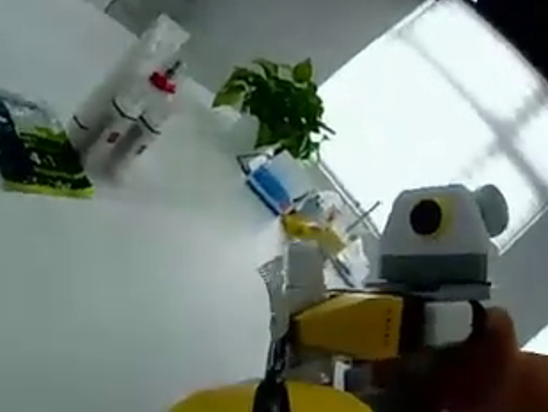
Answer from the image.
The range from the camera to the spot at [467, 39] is 236.4 cm.
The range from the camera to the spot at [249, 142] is 119.2 cm.
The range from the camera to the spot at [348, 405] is 8.7 cm.
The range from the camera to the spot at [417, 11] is 245.4 cm.
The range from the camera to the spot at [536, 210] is 216.3 cm.
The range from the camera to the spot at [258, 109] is 114.9 cm.
